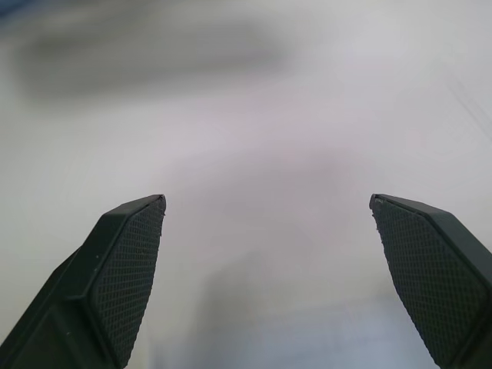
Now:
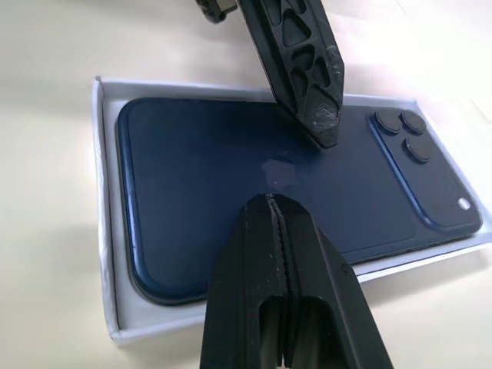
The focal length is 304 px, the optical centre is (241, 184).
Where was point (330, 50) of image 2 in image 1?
moved
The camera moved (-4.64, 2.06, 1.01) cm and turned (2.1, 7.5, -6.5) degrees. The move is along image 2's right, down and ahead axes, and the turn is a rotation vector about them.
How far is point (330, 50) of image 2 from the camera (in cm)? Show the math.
Match in image 1: it moved, so can't triangulate
Depth by eye ≈ 11.1 cm
